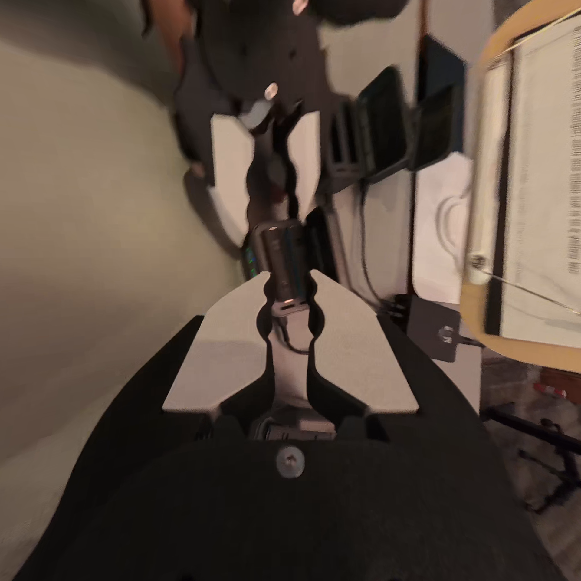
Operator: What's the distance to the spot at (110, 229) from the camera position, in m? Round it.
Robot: 0.19 meters or so.
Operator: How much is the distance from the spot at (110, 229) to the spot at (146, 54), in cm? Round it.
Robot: Best guess: 15 centimeters.
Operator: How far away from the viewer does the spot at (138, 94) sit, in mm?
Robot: Looks like 197 millimeters.
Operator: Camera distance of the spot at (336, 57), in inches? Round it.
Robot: That's 11 inches.
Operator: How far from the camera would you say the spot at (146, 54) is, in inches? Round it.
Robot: Maybe 8 inches.
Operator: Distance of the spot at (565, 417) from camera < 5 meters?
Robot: yes
